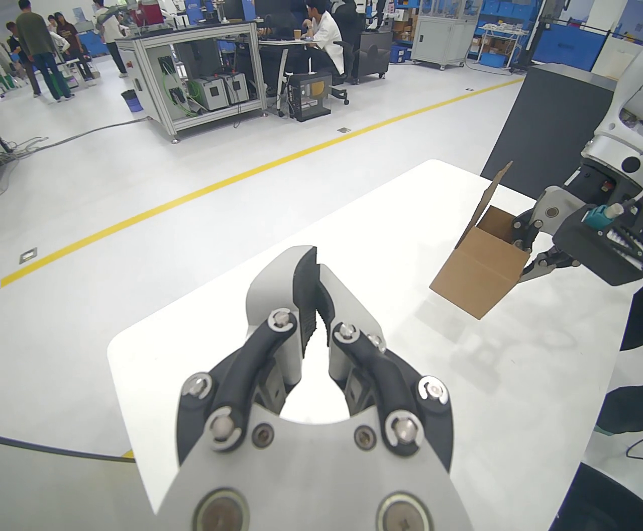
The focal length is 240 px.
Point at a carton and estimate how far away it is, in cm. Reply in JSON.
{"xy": [476, 272], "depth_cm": 30.0}
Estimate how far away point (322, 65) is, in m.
2.804
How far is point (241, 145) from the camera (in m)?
2.392
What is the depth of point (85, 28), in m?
4.437
